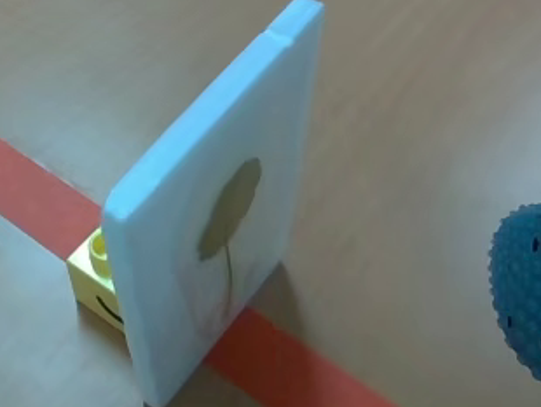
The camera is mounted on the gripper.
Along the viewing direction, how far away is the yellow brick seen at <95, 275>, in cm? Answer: 15.4
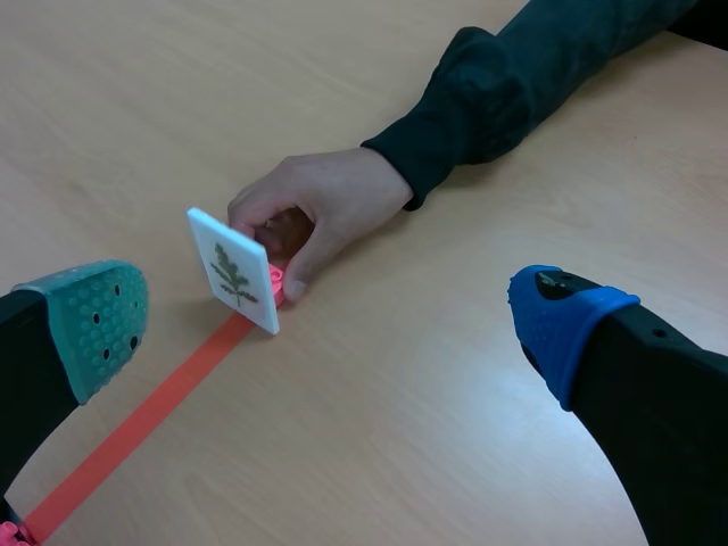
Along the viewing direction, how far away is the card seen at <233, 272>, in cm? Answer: 28.3
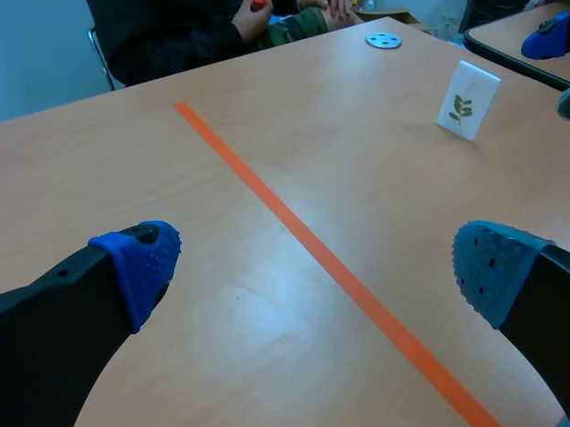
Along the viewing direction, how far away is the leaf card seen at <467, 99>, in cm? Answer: 48.8
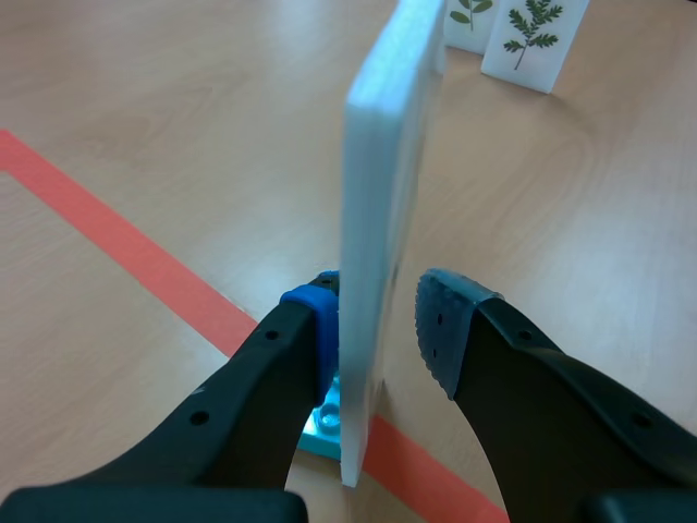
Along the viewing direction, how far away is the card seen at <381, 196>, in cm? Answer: 7.0
